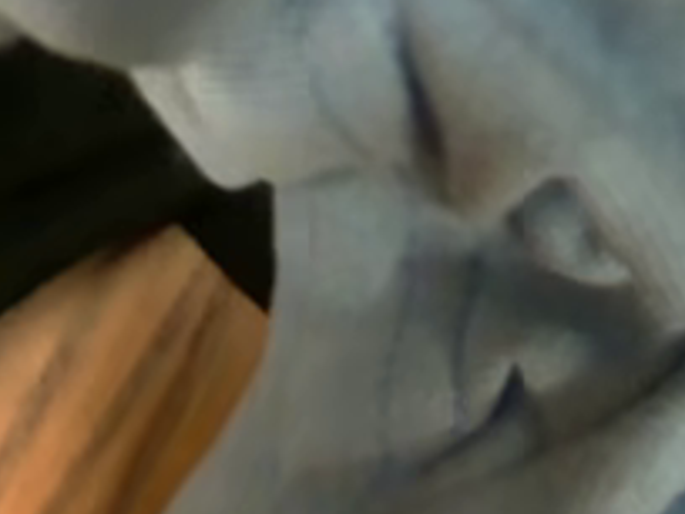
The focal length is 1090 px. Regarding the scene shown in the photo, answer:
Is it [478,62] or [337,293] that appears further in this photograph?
[337,293]

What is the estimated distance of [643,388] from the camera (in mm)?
81

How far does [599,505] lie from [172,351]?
0.048 metres

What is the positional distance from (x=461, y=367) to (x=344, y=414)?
1.2 centimetres

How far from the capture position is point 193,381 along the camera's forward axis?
111 mm

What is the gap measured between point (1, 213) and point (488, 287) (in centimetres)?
4.0

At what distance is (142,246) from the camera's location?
0.359 feet

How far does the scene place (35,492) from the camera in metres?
0.113

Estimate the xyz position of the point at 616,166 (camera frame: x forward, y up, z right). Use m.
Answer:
(0.066, 0.005, 0.016)

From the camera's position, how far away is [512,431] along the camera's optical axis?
86mm

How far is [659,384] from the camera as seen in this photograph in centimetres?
8.0

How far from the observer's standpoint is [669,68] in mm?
63

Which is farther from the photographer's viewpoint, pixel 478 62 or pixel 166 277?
pixel 166 277

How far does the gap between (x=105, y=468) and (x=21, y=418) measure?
1.0 cm

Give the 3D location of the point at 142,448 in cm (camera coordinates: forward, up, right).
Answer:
(11.2, -2.0, -2.1)

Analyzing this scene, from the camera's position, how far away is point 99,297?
0.362 ft

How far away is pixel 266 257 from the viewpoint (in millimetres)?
103

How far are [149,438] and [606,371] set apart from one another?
5.1 centimetres

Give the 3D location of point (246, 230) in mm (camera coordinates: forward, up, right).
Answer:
(103, 2, -9)
